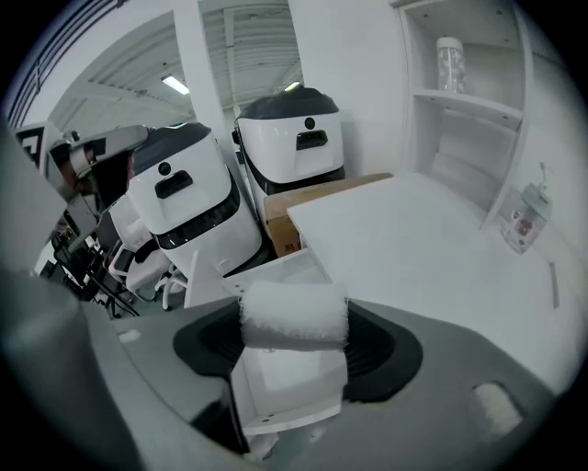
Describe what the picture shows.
A gripper holds a fuzzy white roll above an open white drawer beside a white table, with shelves on the right and two white-and-black machines in the background.

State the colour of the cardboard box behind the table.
The cardboard box is brown.

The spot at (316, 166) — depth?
Approximately 63.8 centimeters.

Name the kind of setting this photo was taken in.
An indoor workspace or lab.

